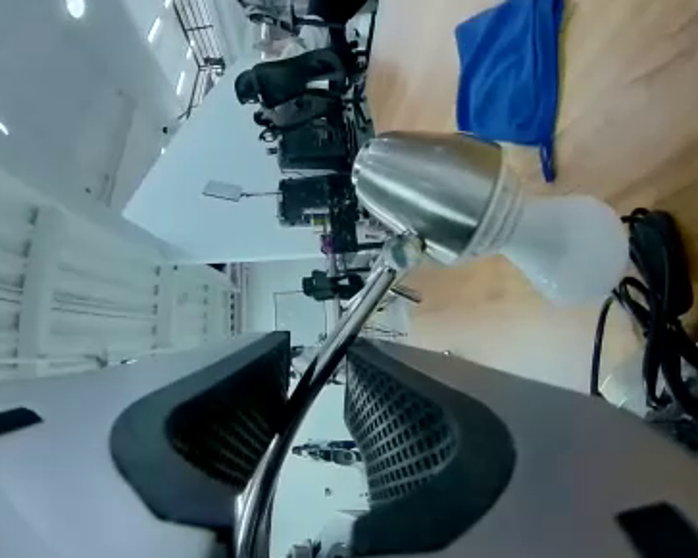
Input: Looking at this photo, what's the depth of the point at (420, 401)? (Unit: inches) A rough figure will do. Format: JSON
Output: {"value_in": 3}
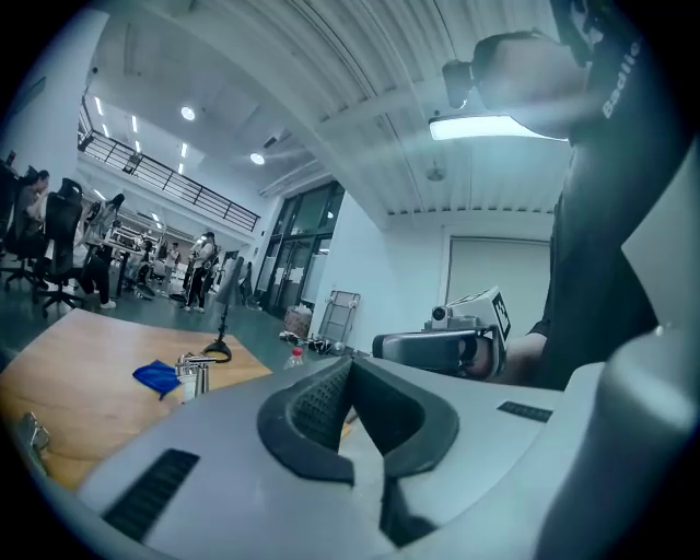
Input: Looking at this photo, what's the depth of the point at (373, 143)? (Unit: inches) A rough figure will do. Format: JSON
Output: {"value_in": 58}
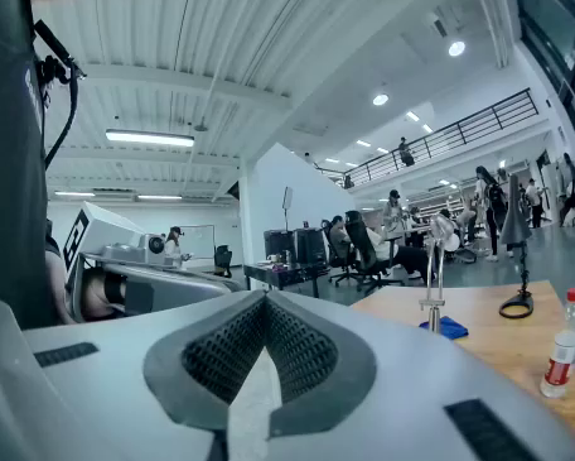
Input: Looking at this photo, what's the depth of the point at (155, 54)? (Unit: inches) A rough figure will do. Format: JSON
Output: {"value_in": 41}
